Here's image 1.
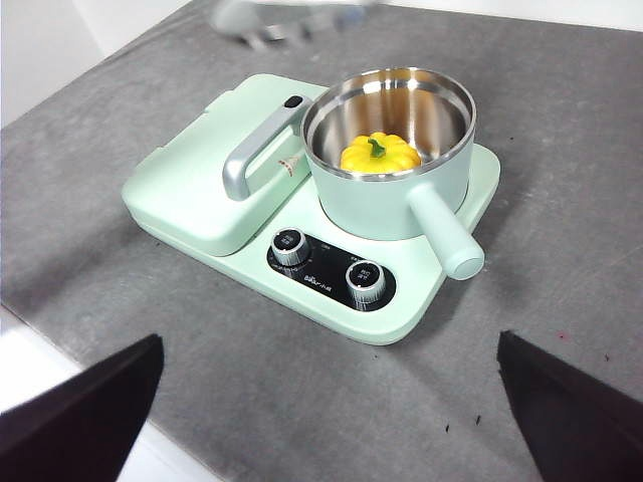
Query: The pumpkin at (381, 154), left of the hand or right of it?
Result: right
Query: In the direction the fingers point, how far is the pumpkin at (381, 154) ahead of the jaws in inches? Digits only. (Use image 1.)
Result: 11.6
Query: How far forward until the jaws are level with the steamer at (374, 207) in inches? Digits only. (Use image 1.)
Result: 10.9
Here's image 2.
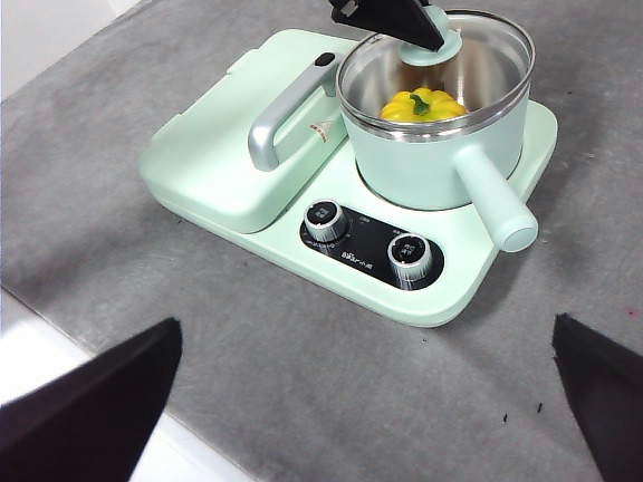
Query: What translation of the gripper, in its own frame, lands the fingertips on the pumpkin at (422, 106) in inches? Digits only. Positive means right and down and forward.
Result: [1.7, -0.3, 11.5]
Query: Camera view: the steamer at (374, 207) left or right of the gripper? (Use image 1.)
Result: right
